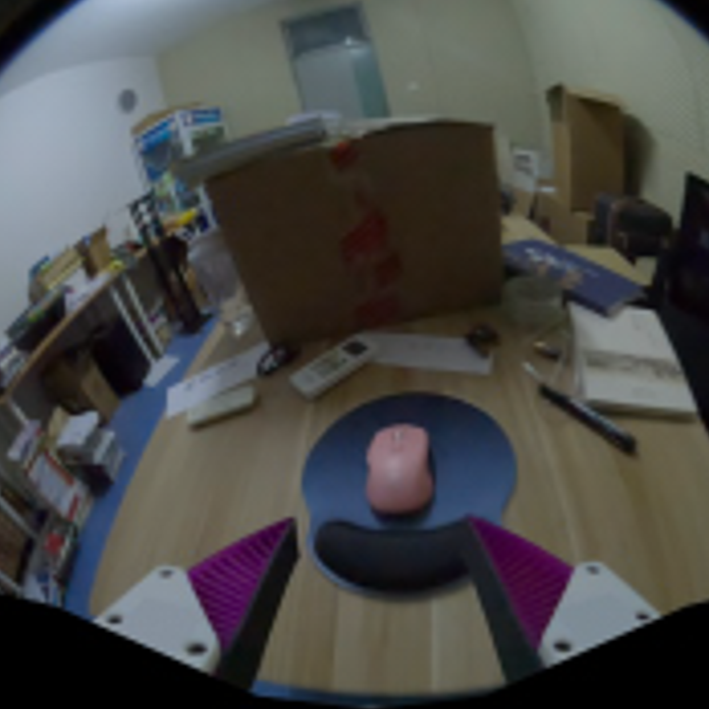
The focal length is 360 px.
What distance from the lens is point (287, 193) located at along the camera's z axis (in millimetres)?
456

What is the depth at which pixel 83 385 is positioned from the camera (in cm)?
168.5

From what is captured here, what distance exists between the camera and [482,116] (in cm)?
277.4

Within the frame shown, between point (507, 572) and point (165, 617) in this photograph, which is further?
point (507, 572)

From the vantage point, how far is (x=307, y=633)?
0.779 feet

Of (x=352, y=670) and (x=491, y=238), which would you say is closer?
(x=352, y=670)

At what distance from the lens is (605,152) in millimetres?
1372

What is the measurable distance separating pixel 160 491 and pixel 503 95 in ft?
12.918

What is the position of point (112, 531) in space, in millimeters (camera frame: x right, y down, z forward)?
(-347, 236, 363)

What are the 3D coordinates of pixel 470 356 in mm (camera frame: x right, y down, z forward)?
(163, 1, 486)

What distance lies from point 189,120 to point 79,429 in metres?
2.838

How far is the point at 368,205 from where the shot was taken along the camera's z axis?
0.473m

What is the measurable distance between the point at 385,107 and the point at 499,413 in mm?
3584

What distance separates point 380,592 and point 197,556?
8.32 inches

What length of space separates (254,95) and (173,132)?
3.220 ft

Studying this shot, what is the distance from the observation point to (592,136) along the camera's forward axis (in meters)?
1.338

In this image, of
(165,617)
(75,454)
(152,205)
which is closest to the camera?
(165,617)

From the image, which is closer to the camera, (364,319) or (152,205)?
(364,319)

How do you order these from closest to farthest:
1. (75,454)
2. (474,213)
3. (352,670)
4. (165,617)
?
(165,617) < (352,670) < (474,213) < (75,454)

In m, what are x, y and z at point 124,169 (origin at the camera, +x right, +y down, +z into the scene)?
(-2.205, -1.827, 2.479)

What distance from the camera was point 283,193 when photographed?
1.492 feet

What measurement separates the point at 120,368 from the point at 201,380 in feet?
5.925

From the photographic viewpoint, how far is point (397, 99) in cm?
283.2
